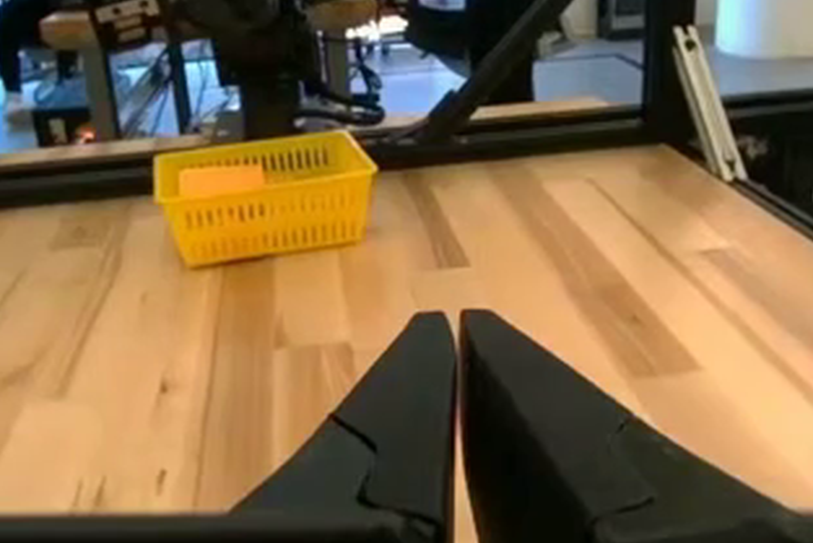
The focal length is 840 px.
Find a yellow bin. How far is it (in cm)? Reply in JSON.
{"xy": [305, 211], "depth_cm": 58.8}
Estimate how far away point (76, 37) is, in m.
1.838
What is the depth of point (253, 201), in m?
0.575
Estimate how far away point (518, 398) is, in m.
0.079
